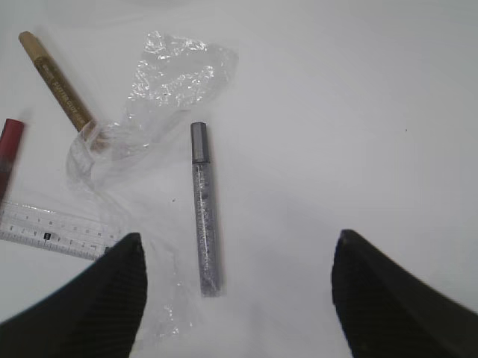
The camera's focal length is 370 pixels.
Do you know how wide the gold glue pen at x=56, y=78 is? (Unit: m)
Roughly 0.016 metres.
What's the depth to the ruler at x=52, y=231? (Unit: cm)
Roughly 29.0 centimetres.
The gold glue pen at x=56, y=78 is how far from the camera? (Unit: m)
Roughly 0.306 metres.
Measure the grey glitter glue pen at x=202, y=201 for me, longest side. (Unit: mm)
Roughly 128 millimetres.
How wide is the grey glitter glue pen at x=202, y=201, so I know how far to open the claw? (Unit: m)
Roughly 0.016 metres.
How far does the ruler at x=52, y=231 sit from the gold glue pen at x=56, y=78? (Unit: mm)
Roughly 125 millimetres.
